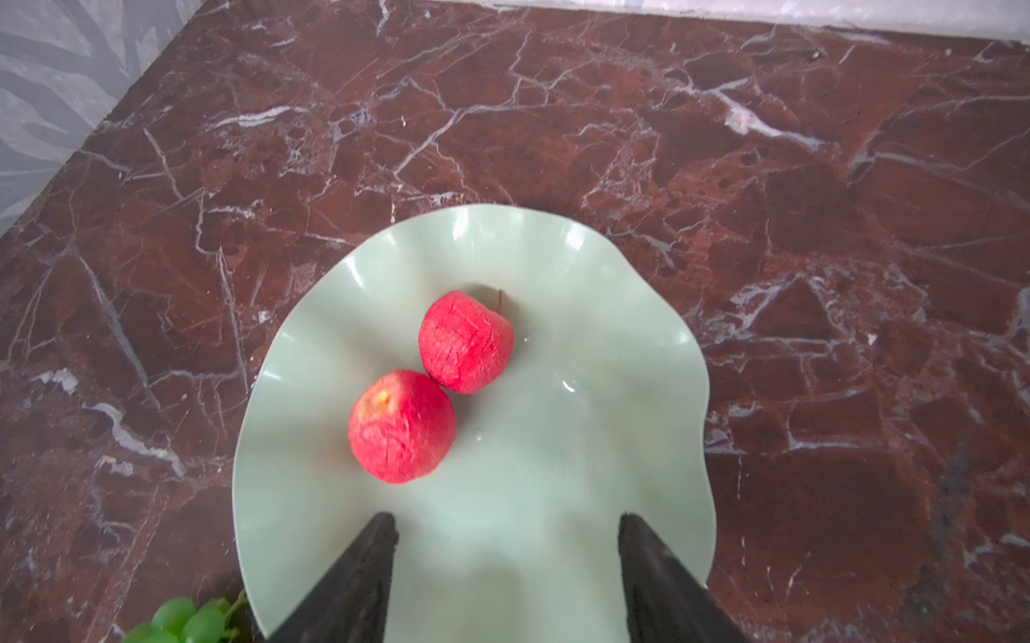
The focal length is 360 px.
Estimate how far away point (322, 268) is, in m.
0.29
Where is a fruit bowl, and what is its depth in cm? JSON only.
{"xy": [577, 445], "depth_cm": 20.6}
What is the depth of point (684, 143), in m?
0.27
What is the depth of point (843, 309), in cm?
21.4
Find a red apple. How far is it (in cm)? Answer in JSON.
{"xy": [402, 427], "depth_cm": 18.0}
